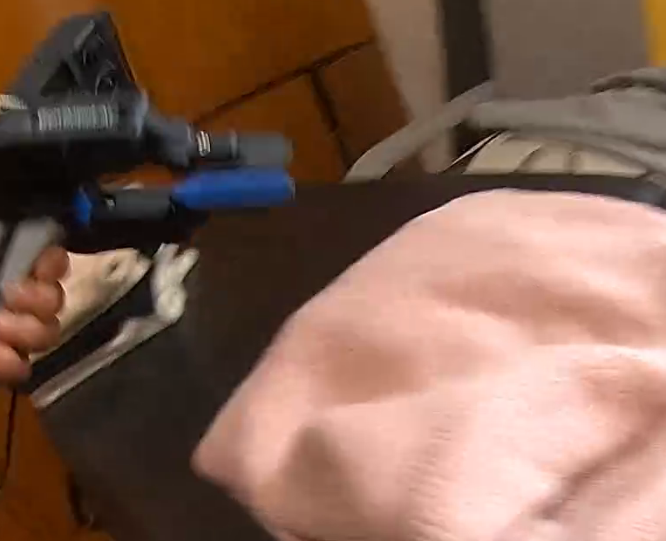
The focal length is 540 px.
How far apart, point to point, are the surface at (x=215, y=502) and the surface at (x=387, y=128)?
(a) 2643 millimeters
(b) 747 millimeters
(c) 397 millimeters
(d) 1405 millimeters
(d) 1405 millimeters
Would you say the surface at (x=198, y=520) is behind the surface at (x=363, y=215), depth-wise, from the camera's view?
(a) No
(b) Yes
(a) No
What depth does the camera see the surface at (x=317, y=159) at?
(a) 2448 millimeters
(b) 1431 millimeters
(b) 1431 millimeters
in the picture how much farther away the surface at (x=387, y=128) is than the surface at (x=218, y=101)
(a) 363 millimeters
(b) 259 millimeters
(a) 363 millimeters
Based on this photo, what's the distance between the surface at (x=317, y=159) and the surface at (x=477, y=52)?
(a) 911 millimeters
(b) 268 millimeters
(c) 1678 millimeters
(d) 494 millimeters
(d) 494 millimeters
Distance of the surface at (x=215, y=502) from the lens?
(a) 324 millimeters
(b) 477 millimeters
(a) 324 millimeters
